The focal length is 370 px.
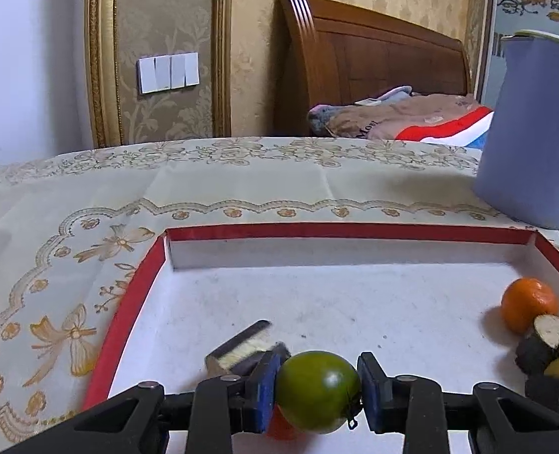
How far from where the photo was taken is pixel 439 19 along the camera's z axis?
1.955 m

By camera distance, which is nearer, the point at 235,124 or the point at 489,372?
the point at 489,372

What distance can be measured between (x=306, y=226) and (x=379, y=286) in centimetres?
7.0

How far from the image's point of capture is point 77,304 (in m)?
0.245

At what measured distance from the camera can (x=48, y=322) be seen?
0.228m

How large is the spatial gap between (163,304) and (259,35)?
3.547 ft

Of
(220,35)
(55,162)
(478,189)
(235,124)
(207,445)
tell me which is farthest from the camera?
(235,124)

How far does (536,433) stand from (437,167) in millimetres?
517

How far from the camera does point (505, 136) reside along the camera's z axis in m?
0.382

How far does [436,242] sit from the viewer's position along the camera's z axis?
281mm

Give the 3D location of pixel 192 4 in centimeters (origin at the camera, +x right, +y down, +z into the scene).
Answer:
(-24.0, -59.2, 84.3)

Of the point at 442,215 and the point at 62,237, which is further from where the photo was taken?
the point at 442,215

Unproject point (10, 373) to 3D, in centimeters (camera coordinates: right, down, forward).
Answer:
(-18.1, 8.7, 18.3)

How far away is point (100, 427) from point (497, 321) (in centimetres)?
25.1

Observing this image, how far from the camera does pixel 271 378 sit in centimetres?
12.0

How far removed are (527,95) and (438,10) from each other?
2.092m

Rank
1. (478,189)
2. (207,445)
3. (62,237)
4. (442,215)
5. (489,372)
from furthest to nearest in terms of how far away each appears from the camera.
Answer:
(478,189) > (442,215) > (62,237) > (489,372) > (207,445)

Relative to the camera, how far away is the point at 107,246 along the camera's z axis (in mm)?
314

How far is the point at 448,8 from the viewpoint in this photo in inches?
78.53

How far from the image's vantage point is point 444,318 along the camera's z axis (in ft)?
0.761

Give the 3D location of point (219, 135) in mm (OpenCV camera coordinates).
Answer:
(-179, -271, 1075)

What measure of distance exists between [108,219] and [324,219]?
223mm

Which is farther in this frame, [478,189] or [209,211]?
[478,189]
